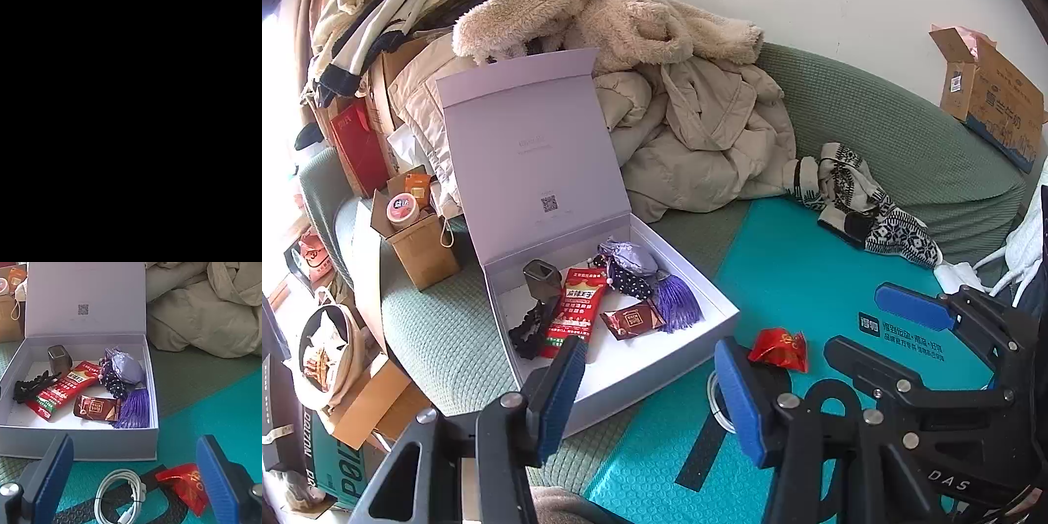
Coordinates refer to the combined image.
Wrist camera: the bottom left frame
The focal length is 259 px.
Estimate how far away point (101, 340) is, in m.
0.462
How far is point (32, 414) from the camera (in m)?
0.368
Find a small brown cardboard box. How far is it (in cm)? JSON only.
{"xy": [1, 319], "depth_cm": 49.9}
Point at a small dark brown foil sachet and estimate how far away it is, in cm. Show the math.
Pixel: (96, 408)
Opposite edges: (74, 406), (119, 412)
Size in pixels = sqrt((119 - 74)**2 + (412 - 406)**2) = 45 px
True size ~ 6.8 cm
Depth = focal length * true size / size in pixels = 259 * 6.8 / 45 = 39.1 cm
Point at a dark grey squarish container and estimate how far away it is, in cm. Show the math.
Pixel: (59, 359)
Opposite edges: (57, 345), (63, 376)
Size in pixels = sqrt((63 - 57)**2 + (376 - 345)**2) = 32 px
True size ~ 5.5 cm
Depth = focal length * true size / size in pixels = 259 * 5.5 / 32 = 44.5 cm
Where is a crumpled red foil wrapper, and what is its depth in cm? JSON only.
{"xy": [189, 485], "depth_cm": 25.4}
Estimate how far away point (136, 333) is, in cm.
45.8
